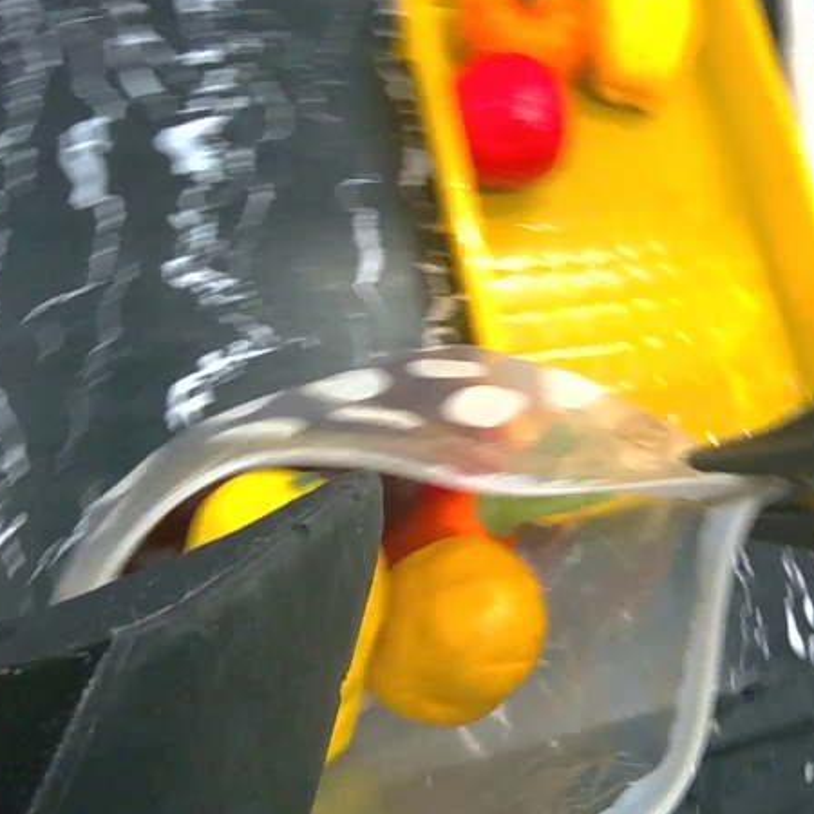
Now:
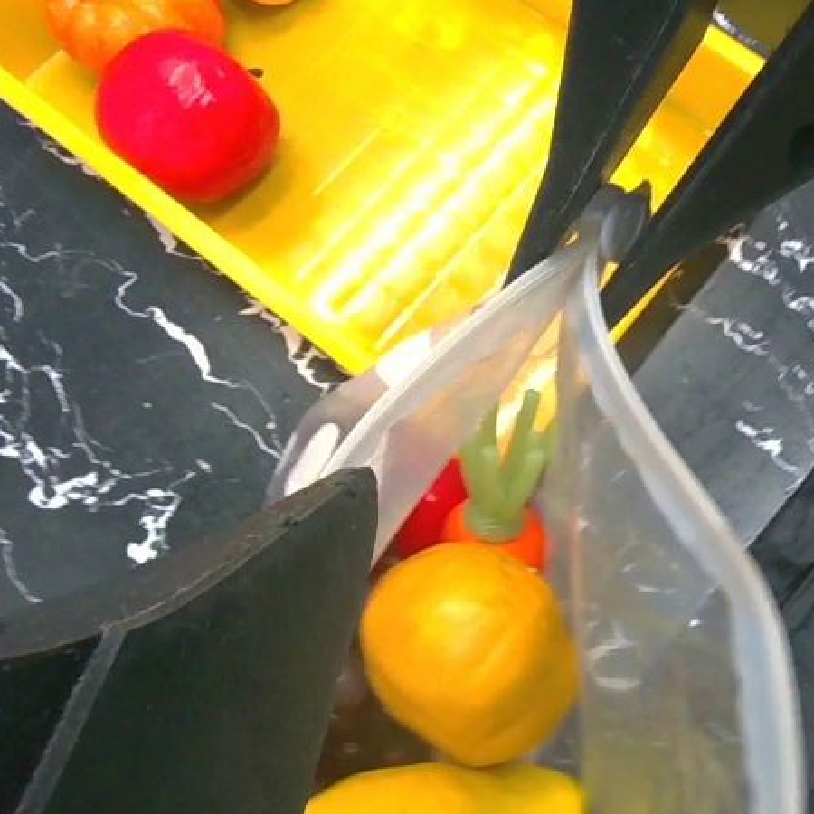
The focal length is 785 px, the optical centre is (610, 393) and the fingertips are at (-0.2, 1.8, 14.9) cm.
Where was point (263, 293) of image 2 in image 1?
[471, 265]
